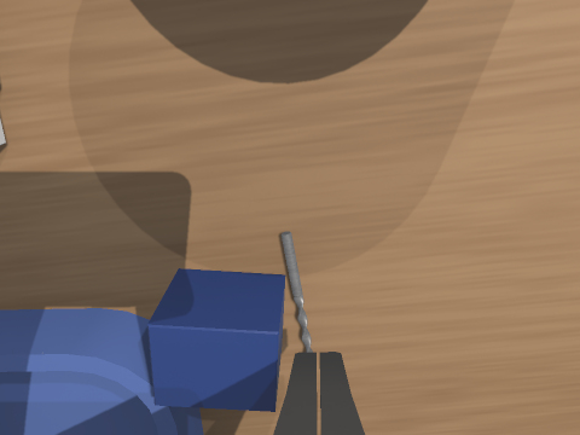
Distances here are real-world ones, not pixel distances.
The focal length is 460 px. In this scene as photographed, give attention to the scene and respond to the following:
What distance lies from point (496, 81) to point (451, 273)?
0.187ft

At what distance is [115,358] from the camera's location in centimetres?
13.1

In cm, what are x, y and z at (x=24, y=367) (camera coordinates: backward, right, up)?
(-13.2, -7.4, -4.2)

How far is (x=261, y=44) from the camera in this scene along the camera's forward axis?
0.381ft

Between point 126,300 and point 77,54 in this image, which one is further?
point 126,300

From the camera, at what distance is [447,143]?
0.404ft

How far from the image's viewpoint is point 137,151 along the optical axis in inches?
5.07

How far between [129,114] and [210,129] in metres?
0.022

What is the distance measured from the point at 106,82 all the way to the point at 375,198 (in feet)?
0.257

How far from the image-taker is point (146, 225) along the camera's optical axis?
137 millimetres

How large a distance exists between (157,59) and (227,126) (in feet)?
0.078

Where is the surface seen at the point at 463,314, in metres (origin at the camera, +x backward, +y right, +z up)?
(-0.144, 0.055, -0.031)

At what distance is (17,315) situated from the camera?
14.8 centimetres

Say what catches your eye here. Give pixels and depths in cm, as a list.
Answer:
- block [218,341]: 11.6 cm

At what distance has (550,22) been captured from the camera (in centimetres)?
11.0

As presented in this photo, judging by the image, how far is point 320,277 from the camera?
141 mm
